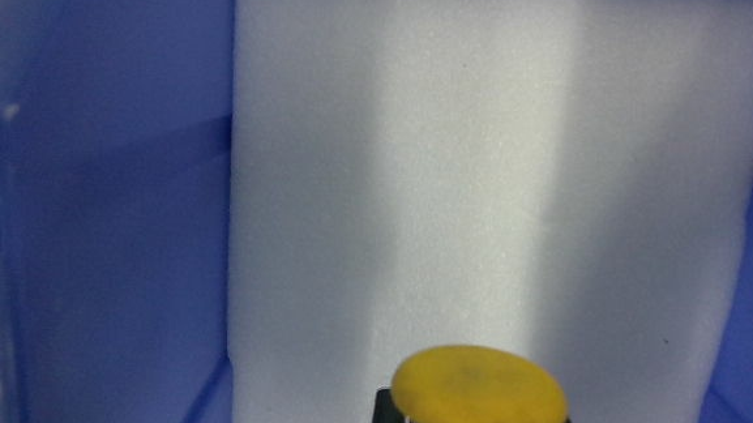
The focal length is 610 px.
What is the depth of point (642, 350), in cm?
21.9
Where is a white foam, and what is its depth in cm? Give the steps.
Location: (505, 156)
Endpoints: (232, 214), (736, 266)
Size in pixels = √((736 - 232)² + (266 - 214)²) = 507 px
Real size ≈ 17.5 cm
Distance = focal length × real size / size in pixels = 610 × 17.5 / 507 = 21.1 cm
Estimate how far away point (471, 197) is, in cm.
20.5
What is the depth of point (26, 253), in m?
0.105
